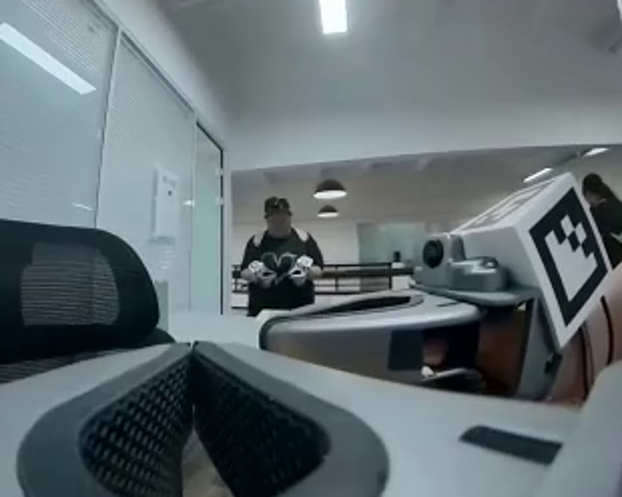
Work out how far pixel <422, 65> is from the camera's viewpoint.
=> 301.3 centimeters.
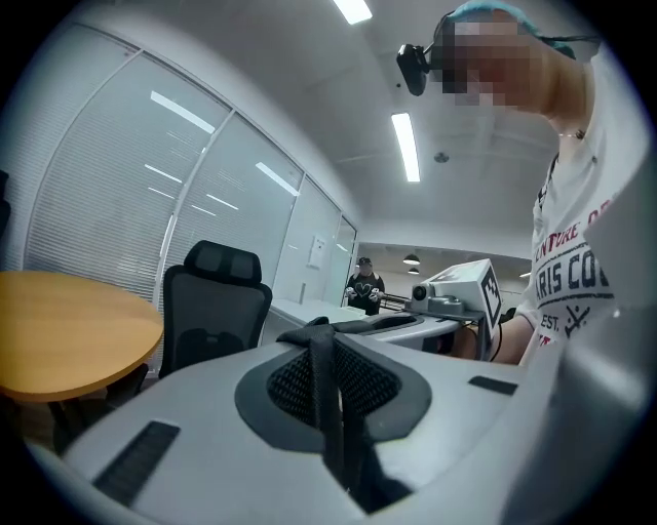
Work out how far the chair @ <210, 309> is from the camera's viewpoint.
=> 58.0 centimeters.
